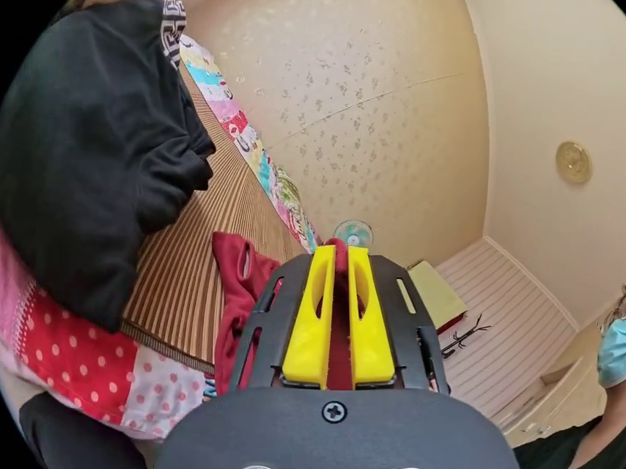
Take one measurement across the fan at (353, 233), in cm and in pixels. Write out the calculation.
Physical size ~ 34.1 cm
Edge pixels: (334, 231), (372, 235)
Size in the image = sqrt((372 - 334)**2 + (235 - 231)**2) = 38 px
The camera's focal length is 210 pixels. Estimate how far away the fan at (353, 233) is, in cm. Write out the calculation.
Distance from the camera = focal length * physical size / size in the image = 210 * 34.1 / 38 = 188.4 cm
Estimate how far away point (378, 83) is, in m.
1.341
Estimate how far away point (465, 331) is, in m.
2.222
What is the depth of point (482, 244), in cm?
287.7
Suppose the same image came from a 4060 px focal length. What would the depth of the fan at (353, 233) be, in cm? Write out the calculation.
Distance from the camera = focal length * physical size / size in the image = 4060 * 34.1 / 38 = 3643.3 cm
